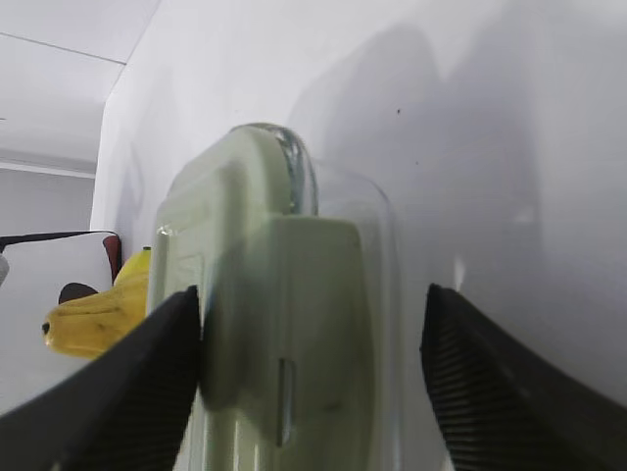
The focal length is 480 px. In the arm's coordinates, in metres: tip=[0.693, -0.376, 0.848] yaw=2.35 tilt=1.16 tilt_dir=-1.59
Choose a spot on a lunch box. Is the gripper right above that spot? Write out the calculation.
Lunch box: at (284, 325)
Where the gripper would land: (311, 318)
Offset right in the picture: about 0.010 m, after correcting for the viewing angle (in raw pixels, the point is left of the landing spot)
Offset up in the picture: about -0.003 m
Picture right, in the arm's axes = (cos(yaw), sin(yaw)) = (cos(2.35), sin(2.35)) = (-0.703, 0.711)
Picture up, in the arm's axes = (-sin(yaw), cos(yaw)) = (-0.711, -0.703)
Move = offset right * picture right + offset up * picture up = 0.010 * (-0.703, 0.711) + (-0.003) * (-0.711, -0.703) = (-0.005, 0.009) m
Goal = tip + move = (0.693, -0.376) + (-0.005, 0.009) = (0.688, -0.367) m
Length of the move = sqrt((-0.005)^2 + 0.009^2) = 0.010 m
Lined up (within 0.02 m)? 0.010 < 0.02, so yes
